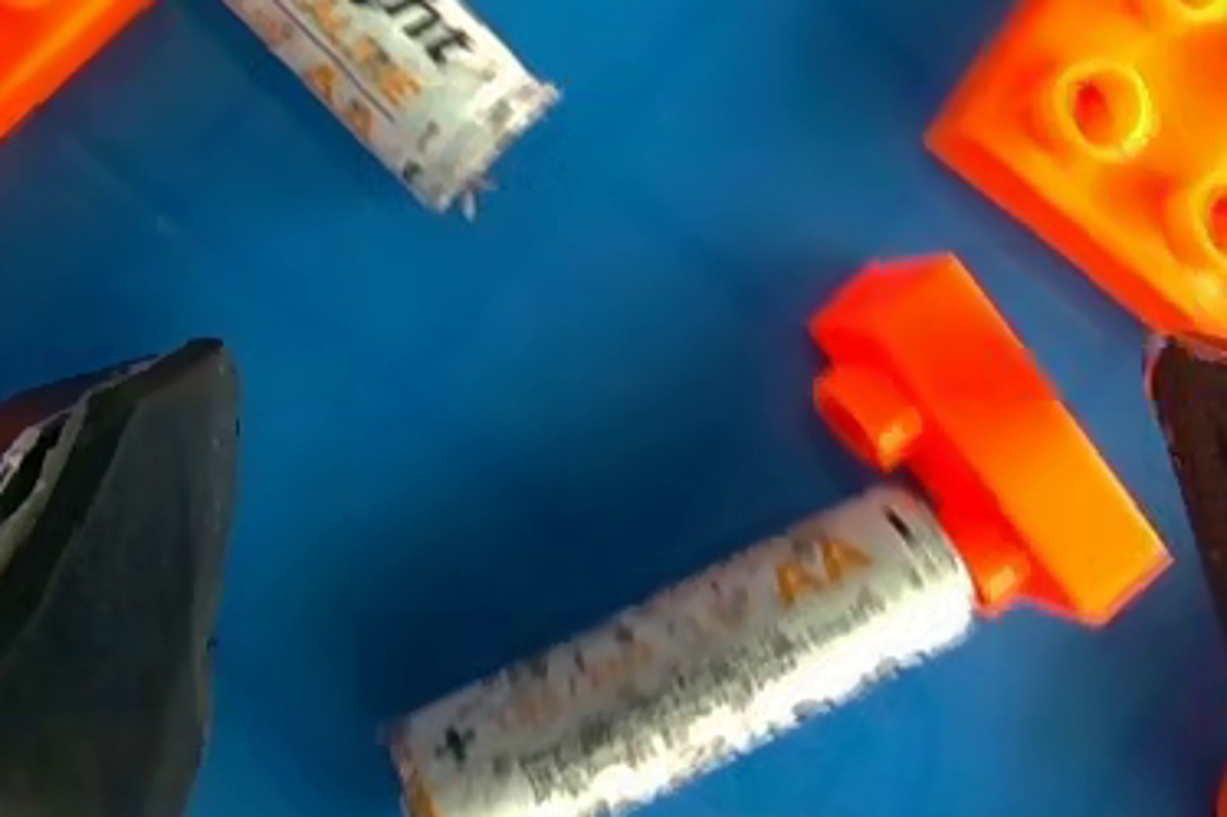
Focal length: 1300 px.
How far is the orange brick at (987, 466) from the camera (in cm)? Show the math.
Physical size ≈ 3.5 cm
Opposite edges: (847, 280), (1103, 621)
Size in the image = √((1103 - 847)² + (621 - 280)²) = 426 px
Depth = focal length · physical size / size in the image = 1300 · 3.5 / 426 = 10.7 cm
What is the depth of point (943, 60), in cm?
12.1
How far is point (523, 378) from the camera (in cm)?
11.2
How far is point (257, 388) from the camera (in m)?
0.107
